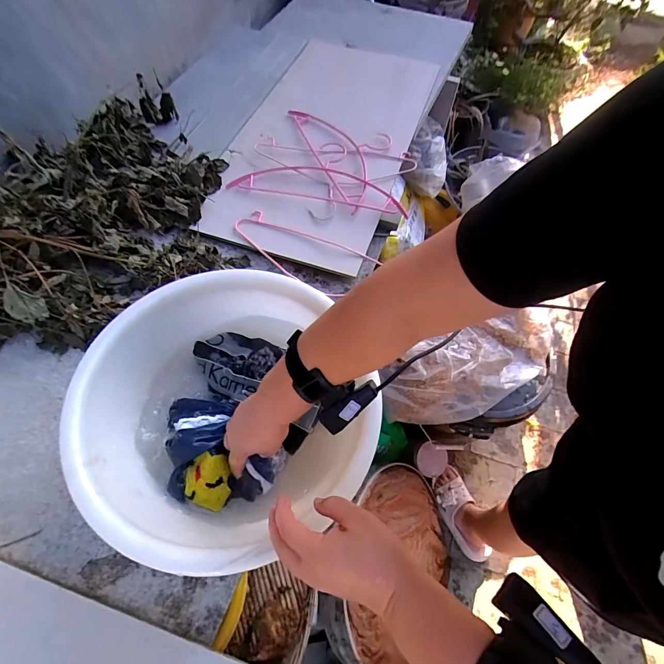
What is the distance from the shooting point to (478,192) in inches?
45.97

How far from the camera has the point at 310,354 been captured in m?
0.351

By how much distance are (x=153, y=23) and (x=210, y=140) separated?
308 mm

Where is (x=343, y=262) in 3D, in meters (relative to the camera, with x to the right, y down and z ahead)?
(0.021, -0.135, 0.699)

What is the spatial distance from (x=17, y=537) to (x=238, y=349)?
366mm

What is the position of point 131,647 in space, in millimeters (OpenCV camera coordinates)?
(-232, 365, 418)

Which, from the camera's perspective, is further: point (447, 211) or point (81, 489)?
point (447, 211)

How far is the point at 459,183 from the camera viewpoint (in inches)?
49.79

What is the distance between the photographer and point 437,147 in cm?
109.8

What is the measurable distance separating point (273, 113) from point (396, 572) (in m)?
1.152

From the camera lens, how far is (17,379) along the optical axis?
570 millimetres

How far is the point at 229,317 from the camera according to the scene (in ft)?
1.835

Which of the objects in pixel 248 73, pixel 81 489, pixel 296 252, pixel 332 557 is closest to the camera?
pixel 332 557

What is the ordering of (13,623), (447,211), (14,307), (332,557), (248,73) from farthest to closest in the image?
(447,211) > (248,73) > (14,307) > (13,623) > (332,557)

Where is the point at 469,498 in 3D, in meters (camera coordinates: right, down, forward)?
(0.387, 0.470, 1.022)

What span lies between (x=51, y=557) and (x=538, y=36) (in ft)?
8.426

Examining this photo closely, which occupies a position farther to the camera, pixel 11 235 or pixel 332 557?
pixel 11 235

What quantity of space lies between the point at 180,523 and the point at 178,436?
4.22 inches

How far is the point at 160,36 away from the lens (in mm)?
983

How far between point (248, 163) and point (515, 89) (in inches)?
44.60

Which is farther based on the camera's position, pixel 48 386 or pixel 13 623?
pixel 48 386

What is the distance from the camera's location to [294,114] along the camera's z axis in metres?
0.898

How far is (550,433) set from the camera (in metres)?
1.186
